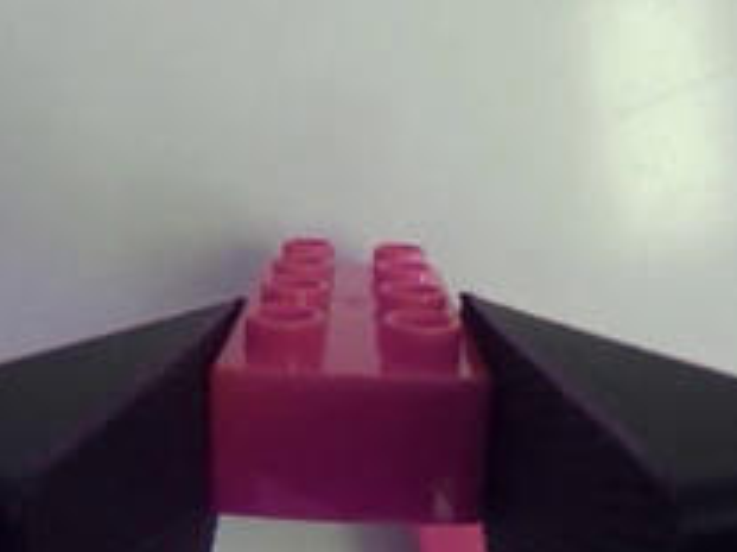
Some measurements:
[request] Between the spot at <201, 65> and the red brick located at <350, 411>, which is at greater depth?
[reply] spot at <201, 65>
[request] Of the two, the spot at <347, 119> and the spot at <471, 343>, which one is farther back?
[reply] spot at <347, 119>
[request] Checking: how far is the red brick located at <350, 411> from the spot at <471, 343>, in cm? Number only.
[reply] 2.0
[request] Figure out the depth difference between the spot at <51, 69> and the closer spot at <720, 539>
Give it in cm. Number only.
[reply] 11.6
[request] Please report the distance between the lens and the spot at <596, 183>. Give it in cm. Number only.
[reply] 16.9
